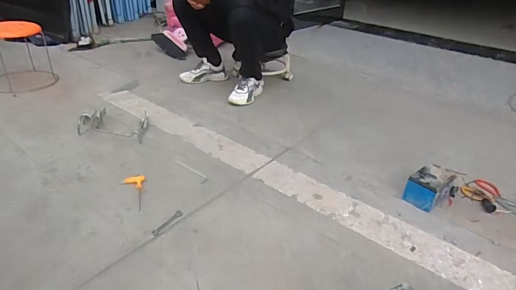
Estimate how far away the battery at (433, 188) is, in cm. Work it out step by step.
Edges: (439, 165), (418, 208)
Physical span parallel to the image plane ≈ 16.8 cm
Span in pixels = √((439 − 418)² + (208 − 165)²) = 48 px
Focal length ≈ 360 px
Depth = focal length × physical span / span in pixels = 360 × 16.8 / 48 = 126.0 cm
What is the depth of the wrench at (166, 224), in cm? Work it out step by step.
Edges: (152, 235), (181, 211)
Physical span parallel to the image plane ≈ 11.5 cm
Span in pixels = √((181 − 152)² + (235 − 211)²) = 38 px
Depth = focal length × physical span / span in pixels = 360 × 11.5 / 38 = 108.9 cm
